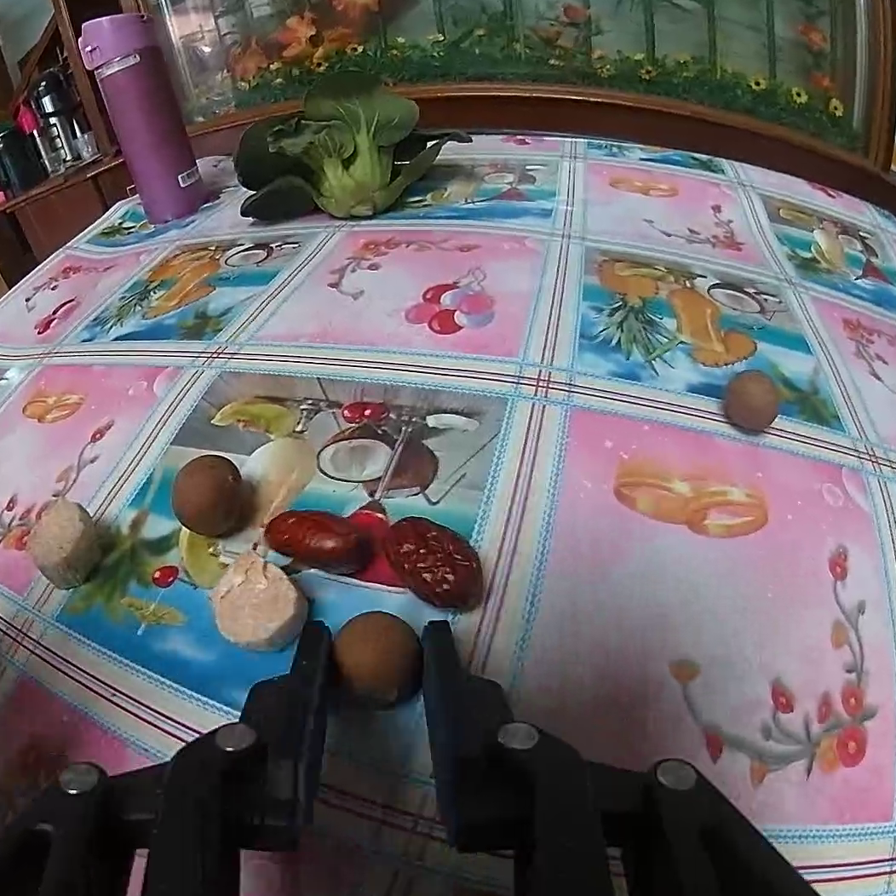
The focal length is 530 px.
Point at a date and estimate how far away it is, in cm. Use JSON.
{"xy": [318, 537], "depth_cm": 14.3}
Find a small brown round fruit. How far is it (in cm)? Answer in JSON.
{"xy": [209, 484], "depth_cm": 15.2}
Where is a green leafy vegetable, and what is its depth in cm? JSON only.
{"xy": [350, 153], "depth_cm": 28.0}
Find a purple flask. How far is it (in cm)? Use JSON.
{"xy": [157, 115], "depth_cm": 33.8}
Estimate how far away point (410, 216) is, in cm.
31.2
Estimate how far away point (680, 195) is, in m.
0.29
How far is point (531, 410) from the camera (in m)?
0.18
